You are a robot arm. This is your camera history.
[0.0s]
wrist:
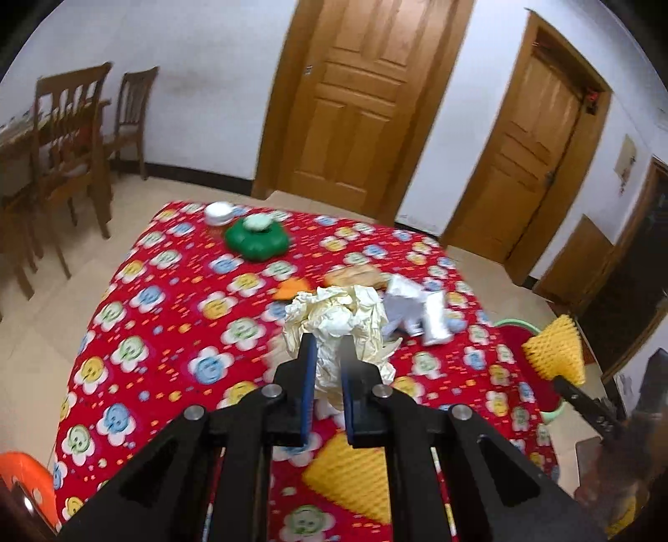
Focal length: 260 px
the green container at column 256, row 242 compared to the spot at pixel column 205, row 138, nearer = The green container at column 256, row 242
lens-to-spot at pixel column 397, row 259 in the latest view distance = 43.4 centimetres
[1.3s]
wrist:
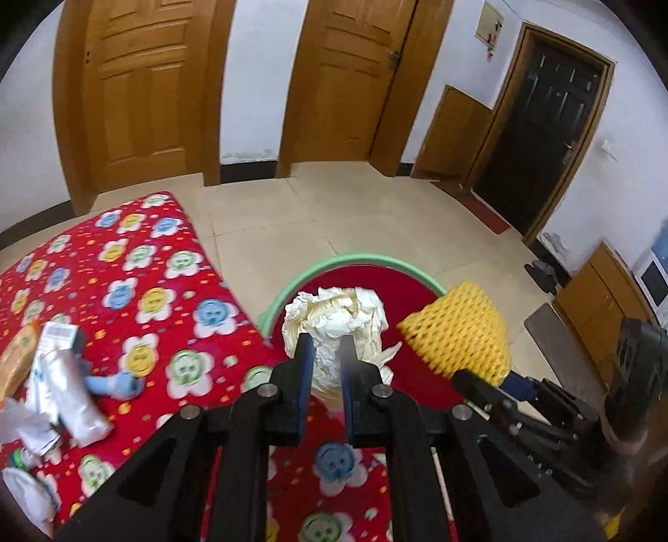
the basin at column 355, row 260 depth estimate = 31.6 centimetres
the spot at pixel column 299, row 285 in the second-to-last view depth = 30.2 centimetres
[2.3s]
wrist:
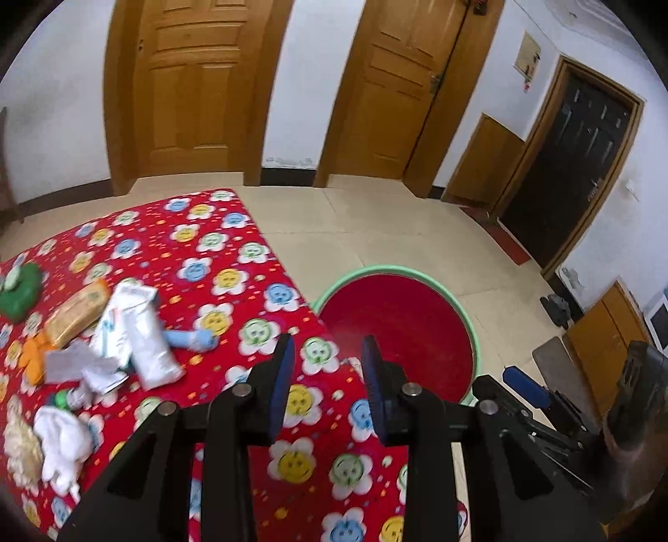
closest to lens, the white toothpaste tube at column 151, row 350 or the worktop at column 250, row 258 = The white toothpaste tube
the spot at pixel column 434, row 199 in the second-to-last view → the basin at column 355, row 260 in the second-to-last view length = 178.8 centimetres
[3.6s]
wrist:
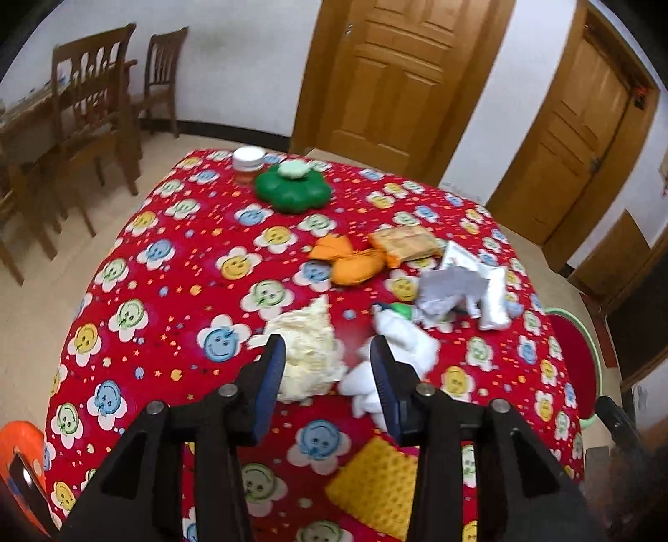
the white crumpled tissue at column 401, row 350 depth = 16.4 centimetres
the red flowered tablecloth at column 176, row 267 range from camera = 20.3 centimetres
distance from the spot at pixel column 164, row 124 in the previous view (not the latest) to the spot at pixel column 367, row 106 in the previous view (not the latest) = 134.1 centimetres
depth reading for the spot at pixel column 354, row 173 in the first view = 168.7 centimetres
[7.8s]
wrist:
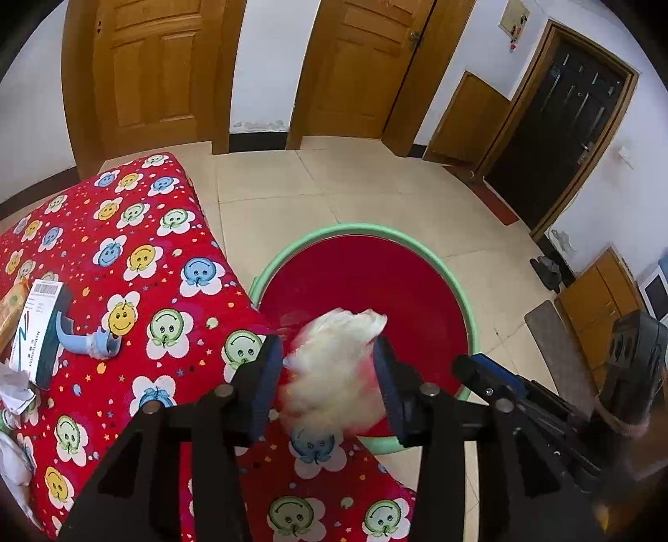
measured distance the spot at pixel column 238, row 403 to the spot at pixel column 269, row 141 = 156.2 centimetres
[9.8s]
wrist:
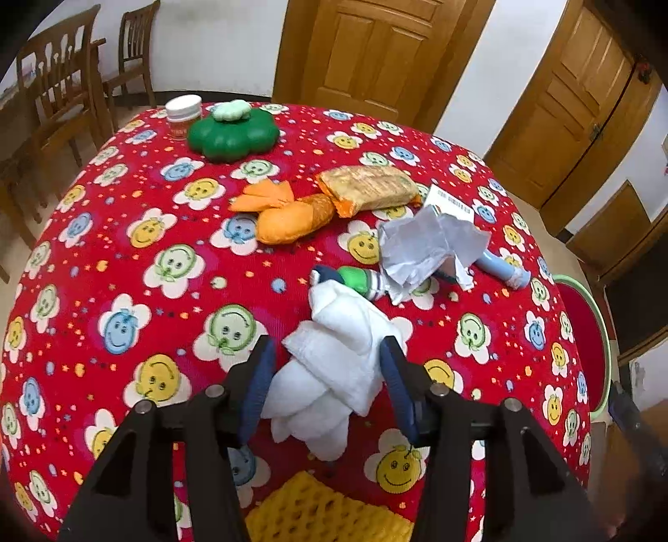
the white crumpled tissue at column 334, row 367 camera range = 10.4 centimetres
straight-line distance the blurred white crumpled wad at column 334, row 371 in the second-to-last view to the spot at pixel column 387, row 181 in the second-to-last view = 154.5 centimetres
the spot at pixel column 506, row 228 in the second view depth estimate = 188.6 centimetres
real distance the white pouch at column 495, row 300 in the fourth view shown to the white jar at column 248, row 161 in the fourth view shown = 31.8 centimetres
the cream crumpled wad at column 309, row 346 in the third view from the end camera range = 15.3 centimetres
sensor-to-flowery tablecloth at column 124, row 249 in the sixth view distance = 13.7 centimetres
